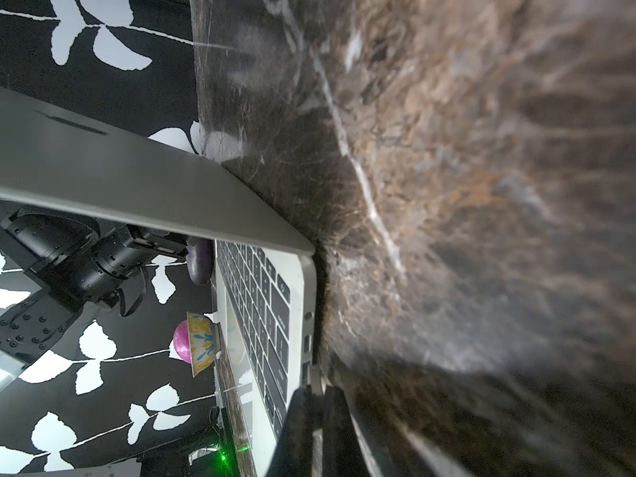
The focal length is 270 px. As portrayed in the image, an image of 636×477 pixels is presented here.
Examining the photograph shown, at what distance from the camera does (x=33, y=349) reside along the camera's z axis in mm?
290

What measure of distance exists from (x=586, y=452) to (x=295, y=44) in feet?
0.45

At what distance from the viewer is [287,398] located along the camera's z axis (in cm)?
13.0

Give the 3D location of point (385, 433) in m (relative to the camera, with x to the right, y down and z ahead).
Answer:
(0.020, 0.054, 0.078)

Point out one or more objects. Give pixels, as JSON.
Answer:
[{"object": "receiver", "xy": [313, 379]}]

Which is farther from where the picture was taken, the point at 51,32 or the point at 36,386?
the point at 36,386

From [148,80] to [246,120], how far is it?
48.9cm

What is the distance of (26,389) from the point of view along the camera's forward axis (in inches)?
21.96

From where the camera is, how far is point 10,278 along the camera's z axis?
1.658ft

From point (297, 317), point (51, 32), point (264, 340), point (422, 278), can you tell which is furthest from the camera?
point (51, 32)

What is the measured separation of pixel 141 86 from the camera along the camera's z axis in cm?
53.1

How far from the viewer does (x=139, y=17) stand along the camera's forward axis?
508 millimetres

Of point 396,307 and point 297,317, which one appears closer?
point 396,307

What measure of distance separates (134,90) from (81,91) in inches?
3.39

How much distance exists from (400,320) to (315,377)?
5.2 centimetres

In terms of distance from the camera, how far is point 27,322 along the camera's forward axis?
0.953 feet

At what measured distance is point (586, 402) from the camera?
1.49 inches

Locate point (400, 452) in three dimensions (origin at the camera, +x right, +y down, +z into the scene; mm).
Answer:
(23, 56, 74)
